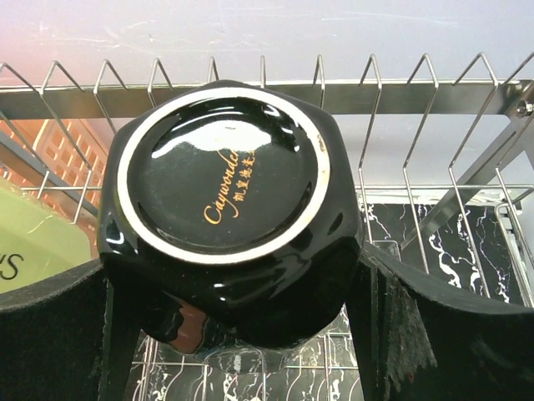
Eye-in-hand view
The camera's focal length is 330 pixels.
(1) What does the black mug measure across?
Solution: 7.4 centimeters
